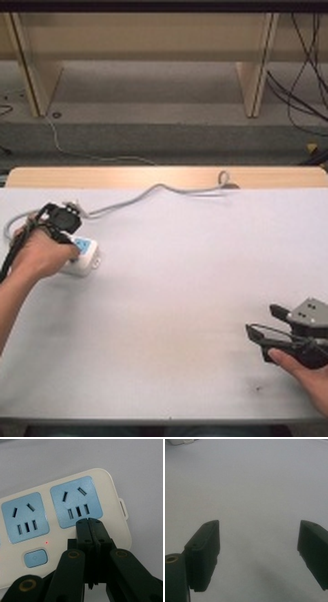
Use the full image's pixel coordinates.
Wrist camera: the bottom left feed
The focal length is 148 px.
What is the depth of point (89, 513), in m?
0.112
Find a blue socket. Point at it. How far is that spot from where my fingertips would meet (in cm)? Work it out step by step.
Where the fingertips would meet: pixel (88, 530), depth ≈ 11.4 cm
Blue socket: pixel (76, 501), depth ≈ 11.3 cm
Forward = object depth − fingertip depth = 11.3 − 11.4 = -0.1 cm
Right of the fingertips ≈ -0.9 cm
Down from the fingertips ≈ -2.2 cm
Distance = √(forward² + right² + down²) = √((-0.1)² + (-0.9)² + (-2.2)²) = 2.4 cm
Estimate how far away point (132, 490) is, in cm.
13.9
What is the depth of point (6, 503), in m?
0.119
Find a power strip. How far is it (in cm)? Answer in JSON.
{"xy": [34, 531], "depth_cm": 11.5}
